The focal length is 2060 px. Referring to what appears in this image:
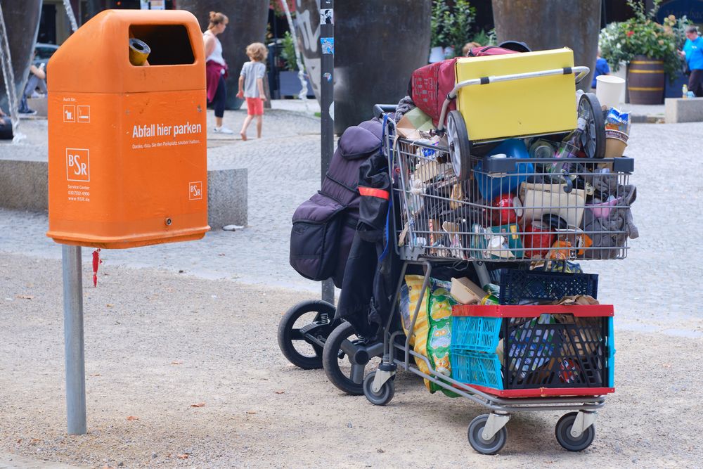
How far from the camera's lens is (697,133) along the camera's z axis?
2983 cm

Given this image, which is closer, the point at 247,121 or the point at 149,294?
the point at 149,294

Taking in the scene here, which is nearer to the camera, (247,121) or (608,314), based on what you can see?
(608,314)

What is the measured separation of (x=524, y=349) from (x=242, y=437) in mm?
1309

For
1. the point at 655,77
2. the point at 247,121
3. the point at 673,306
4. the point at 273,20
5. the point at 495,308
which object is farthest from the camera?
the point at 273,20

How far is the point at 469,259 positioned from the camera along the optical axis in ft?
27.6

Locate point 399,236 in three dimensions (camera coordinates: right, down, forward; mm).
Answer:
(216, 9, 9211)

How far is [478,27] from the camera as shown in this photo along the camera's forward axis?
59781 millimetres

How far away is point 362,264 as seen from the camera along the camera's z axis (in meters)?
9.61

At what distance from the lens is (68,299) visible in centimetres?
849

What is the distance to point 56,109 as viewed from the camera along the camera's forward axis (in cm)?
818

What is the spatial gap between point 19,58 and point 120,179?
81.8 feet

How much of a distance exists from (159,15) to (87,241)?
3.18 ft

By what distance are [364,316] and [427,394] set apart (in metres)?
0.67

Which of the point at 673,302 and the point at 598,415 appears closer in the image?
the point at 598,415

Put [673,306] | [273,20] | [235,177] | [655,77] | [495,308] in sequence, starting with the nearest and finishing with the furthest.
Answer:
[495,308], [673,306], [235,177], [655,77], [273,20]

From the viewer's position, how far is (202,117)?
28.2 feet

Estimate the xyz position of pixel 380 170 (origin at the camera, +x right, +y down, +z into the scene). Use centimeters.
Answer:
(13, -29, 944)

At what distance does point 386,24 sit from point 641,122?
10817 millimetres

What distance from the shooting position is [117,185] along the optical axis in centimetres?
799

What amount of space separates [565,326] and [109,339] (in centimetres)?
436

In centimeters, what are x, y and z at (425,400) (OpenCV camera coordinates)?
(37, 82, 1012)

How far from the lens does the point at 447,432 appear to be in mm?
9070
